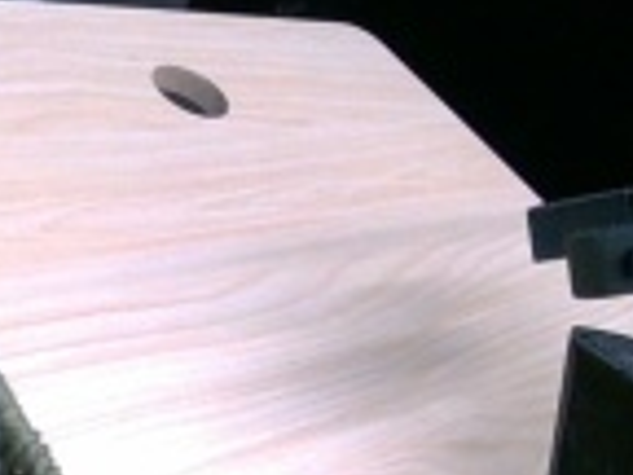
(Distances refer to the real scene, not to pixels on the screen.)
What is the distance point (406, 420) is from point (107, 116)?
22.3cm

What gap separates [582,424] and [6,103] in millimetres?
420

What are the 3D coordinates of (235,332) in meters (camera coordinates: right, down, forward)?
(-0.038, 0.043, 0.430)

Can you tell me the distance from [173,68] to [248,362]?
0.777ft

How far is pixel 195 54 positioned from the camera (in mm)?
612

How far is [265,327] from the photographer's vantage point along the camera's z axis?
0.444m

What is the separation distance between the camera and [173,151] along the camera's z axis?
51.4 cm

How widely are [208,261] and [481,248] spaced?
8.40 inches

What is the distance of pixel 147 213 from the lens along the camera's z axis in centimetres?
46.4

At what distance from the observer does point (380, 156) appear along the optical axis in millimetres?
635

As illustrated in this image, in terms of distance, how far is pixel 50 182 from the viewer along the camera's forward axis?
0.443m

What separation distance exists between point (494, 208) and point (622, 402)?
1.877ft

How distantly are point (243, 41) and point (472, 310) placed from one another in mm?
246

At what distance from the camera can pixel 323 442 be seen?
40.7cm

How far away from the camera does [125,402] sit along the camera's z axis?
0.364 m

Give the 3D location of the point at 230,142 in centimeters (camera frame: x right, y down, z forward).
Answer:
(-5.1, -5.3, 55.2)

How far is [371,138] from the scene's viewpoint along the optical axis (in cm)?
64.8

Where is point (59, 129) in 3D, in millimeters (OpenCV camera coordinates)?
(-131, -54, 477)
